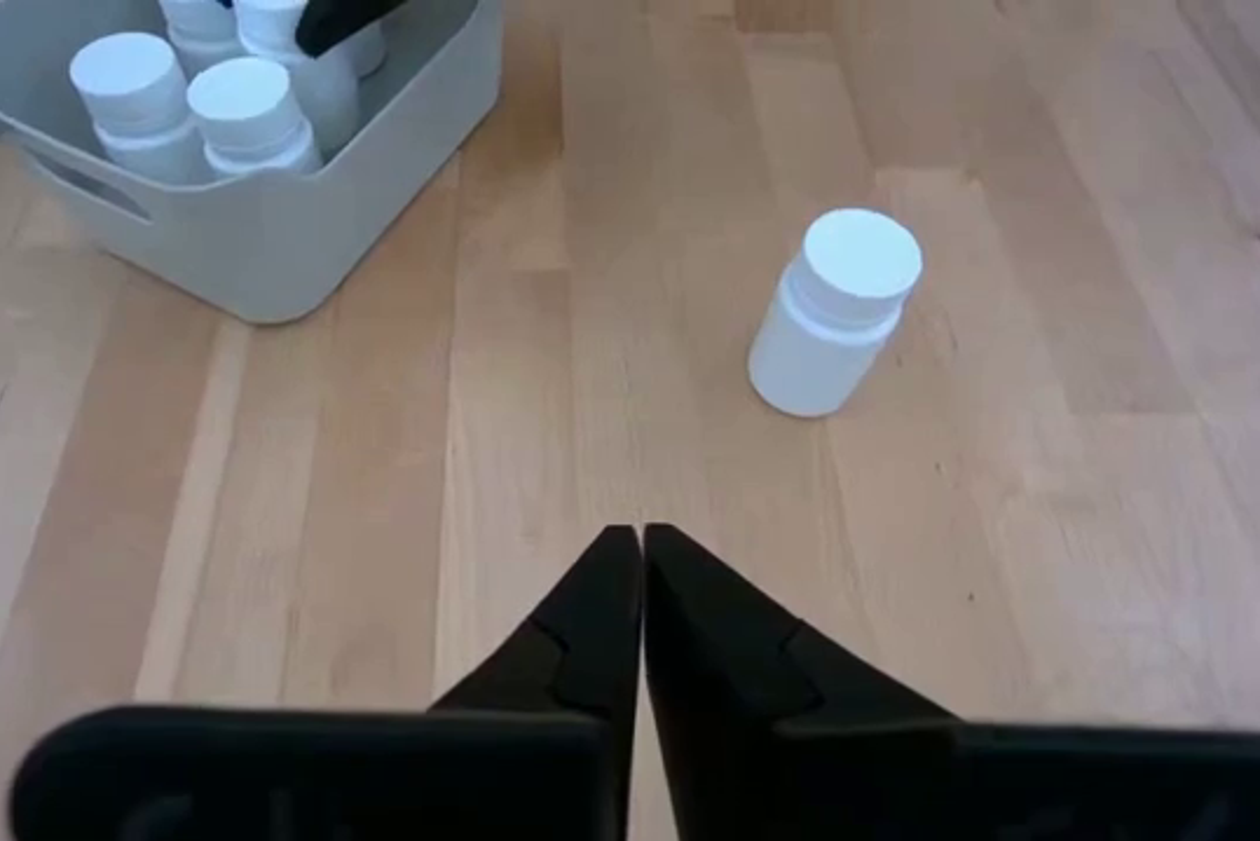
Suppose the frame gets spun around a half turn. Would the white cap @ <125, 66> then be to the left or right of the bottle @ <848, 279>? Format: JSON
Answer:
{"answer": "right"}
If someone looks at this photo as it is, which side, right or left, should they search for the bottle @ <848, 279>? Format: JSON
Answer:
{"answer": "right"}
